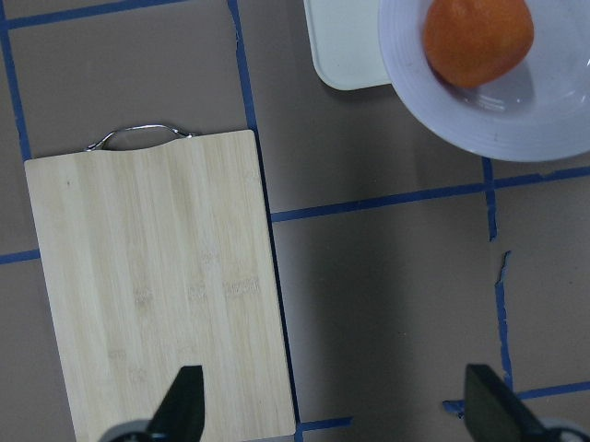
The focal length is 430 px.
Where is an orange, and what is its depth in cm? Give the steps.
Pixel: (476, 39)
Edge pixels: (423, 43), (531, 43)
Apparent size = 531 - 423 = 108 px
Actual size ~ 8.1 cm
Depth = focal length * actual size / apparent size = 430 * 8.1 / 108 = 32.2 cm
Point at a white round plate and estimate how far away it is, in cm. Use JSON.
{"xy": [546, 105], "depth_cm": 38.4}
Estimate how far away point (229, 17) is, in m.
0.437
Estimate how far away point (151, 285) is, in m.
0.453
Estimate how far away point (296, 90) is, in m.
0.444
